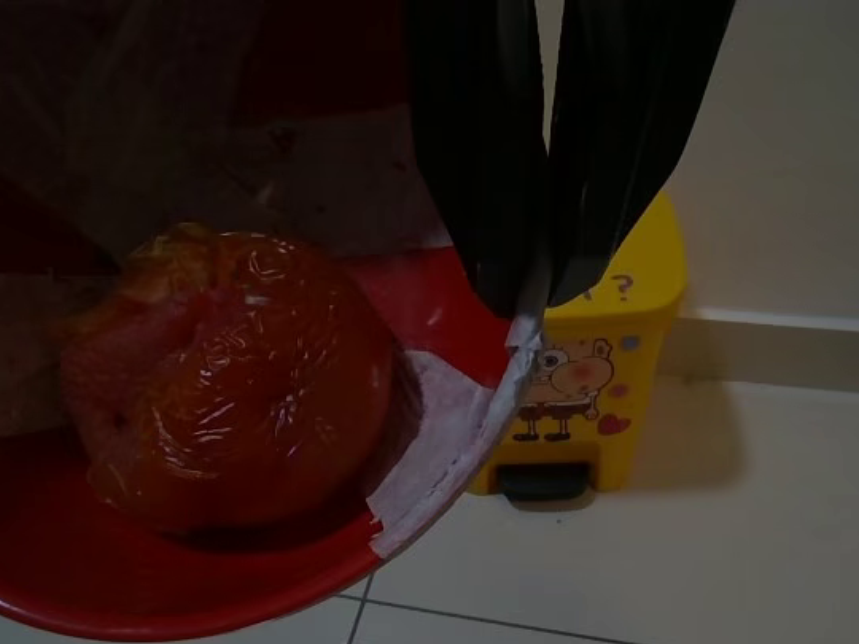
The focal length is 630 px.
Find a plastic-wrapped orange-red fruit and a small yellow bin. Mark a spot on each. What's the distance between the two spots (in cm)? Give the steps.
Plastic-wrapped orange-red fruit: pixel (225, 380), depth ~ 12.2 cm
Small yellow bin: pixel (583, 412), depth ~ 52.3 cm
Gap in the image plane ~ 14.3 cm
Depth gap = 52.3 - 12.2 = 40.1 cm
Total distance = sqrt(gap in the image plane**2 + depth gap**2) = sqrt(14.3**2 + 40.1**2) = 42.6 cm
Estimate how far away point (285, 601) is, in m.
0.092
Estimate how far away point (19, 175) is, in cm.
14.4
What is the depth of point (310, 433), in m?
0.126
